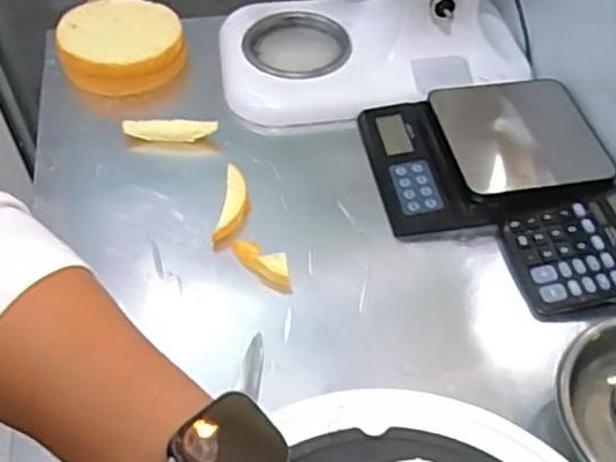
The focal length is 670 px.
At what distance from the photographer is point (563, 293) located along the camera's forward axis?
611mm

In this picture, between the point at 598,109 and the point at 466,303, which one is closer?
the point at 466,303

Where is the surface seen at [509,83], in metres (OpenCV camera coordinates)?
(0.233, -0.171, 0.767)

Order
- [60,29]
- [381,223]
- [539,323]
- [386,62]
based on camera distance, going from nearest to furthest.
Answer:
[539,323] < [381,223] < [386,62] < [60,29]

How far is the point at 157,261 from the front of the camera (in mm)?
658

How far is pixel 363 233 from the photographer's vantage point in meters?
0.685

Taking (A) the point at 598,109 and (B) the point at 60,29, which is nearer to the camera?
(A) the point at 598,109

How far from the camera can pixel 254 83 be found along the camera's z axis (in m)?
0.788

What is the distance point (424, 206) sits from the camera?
0.677 m

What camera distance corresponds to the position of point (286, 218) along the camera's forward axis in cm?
70.0

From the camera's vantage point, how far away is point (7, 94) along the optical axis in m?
1.016

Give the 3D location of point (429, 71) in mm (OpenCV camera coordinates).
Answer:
(145, -191, 794)

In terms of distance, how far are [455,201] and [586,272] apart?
142 mm

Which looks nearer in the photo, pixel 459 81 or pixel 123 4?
pixel 459 81

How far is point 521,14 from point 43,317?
2.383 ft

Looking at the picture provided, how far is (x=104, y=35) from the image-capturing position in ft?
2.767

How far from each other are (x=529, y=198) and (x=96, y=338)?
0.491 metres

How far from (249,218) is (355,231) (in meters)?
0.112

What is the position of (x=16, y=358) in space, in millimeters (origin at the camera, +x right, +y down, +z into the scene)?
(-123, 54, 289)

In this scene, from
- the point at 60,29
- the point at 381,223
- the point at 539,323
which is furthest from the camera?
the point at 60,29

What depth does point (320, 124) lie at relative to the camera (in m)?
0.786

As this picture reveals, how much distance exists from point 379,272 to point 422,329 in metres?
0.071

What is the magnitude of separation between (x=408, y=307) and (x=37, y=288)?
0.414 m
